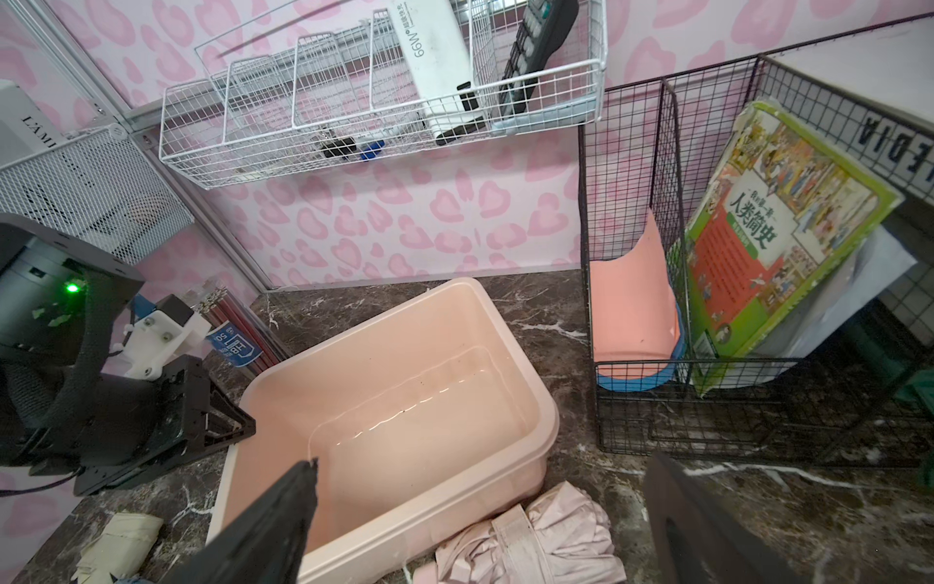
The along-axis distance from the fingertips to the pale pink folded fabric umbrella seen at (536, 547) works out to 3.7 in.
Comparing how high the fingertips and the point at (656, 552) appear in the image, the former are higher.
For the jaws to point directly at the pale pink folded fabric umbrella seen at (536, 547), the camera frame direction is down.
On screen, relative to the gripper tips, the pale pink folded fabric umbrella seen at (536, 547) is lower.
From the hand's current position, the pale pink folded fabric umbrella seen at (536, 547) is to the right.
